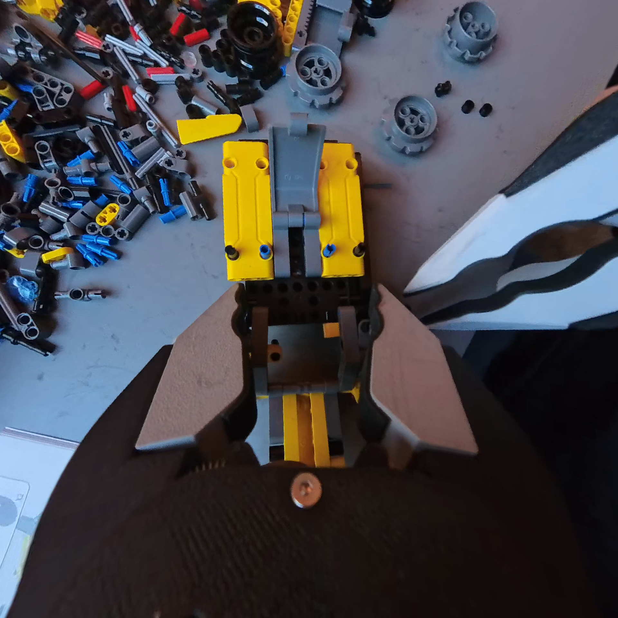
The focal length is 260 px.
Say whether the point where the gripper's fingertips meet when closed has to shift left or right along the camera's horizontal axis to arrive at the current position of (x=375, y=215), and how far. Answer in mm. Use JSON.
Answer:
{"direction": "right", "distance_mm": 46}

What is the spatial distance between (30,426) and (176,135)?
0.189 meters

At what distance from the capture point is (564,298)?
0.380ft

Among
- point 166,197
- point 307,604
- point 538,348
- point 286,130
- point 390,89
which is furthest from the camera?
point 538,348

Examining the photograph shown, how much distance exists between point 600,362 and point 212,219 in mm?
324

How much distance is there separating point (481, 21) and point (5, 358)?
1.233 ft

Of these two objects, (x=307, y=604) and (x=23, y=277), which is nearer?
(x=307, y=604)

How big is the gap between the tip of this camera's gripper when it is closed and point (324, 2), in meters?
0.193

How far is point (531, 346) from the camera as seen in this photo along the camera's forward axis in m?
0.260

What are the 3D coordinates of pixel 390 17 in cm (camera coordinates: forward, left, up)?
(18.8, -5.9, 21.2)

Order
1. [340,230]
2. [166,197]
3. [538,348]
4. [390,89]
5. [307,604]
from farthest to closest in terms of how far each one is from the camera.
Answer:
1. [538,348]
2. [390,89]
3. [166,197]
4. [340,230]
5. [307,604]

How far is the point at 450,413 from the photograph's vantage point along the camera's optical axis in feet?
0.223

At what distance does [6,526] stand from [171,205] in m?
0.194

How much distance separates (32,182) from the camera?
14.7 cm

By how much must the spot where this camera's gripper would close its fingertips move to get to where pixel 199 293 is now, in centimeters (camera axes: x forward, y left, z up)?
(0.7, 6.7, -0.5)

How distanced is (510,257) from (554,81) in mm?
147

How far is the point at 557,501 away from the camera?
52mm

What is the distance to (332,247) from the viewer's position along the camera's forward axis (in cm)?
12.9

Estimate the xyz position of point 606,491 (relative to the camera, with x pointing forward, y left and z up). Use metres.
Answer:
(0.174, -0.199, -0.123)

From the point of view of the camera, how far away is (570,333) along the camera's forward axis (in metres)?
0.246

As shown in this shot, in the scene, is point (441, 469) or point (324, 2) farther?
point (324, 2)

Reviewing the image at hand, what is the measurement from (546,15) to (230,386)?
13.84 inches

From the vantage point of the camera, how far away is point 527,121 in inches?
7.65

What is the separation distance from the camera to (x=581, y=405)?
0.678 ft

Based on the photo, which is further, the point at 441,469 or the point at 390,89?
the point at 390,89

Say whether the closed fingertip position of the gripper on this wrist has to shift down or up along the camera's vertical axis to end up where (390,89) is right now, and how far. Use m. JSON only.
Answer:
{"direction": "up", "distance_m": 0.141}

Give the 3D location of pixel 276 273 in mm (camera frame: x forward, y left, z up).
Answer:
(131, 17, 18)
